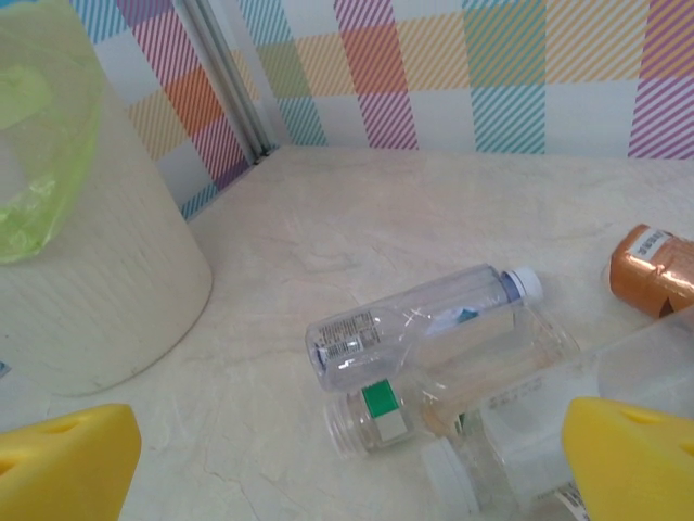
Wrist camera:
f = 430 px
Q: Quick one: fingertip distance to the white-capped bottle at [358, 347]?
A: 213 millimetres
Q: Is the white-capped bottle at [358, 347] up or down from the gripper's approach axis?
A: down
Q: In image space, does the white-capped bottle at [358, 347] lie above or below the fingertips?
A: above
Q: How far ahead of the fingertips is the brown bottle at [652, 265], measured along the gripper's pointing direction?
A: 180 millimetres
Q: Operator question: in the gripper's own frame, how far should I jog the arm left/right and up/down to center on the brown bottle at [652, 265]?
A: right 200 millimetres / down 51 millimetres
